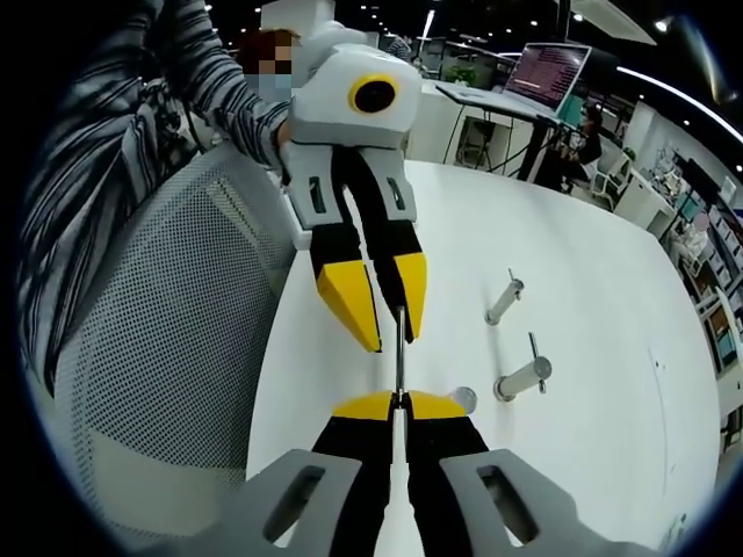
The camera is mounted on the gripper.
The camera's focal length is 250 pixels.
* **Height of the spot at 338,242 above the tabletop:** 132 millimetres.
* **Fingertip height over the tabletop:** 79 millimetres.
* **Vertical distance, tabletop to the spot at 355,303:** 118 millimetres.
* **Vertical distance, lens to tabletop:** 215 millimetres.
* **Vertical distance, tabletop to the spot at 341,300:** 119 millimetres.
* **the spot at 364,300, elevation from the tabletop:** 118 millimetres.
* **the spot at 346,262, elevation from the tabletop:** 127 millimetres.
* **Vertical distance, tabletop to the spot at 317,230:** 136 millimetres.
